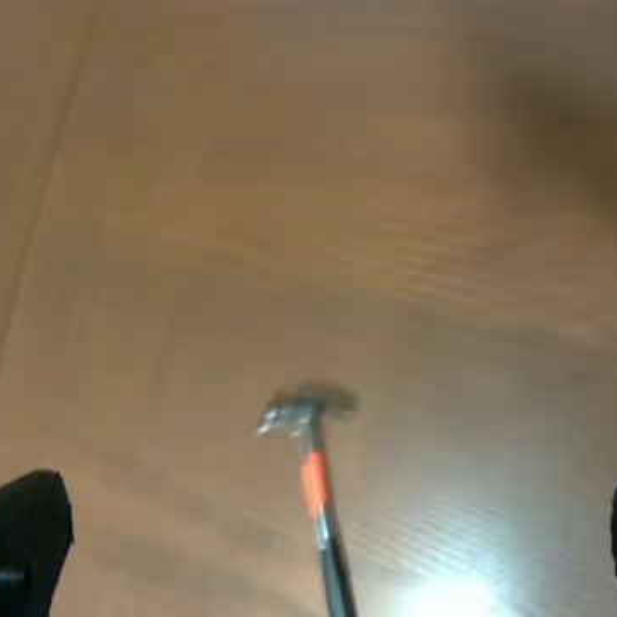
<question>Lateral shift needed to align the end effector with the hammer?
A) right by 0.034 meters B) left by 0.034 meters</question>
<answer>B) left by 0.034 meters</answer>
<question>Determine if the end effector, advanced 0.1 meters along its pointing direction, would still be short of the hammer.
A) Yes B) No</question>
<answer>A) Yes</answer>
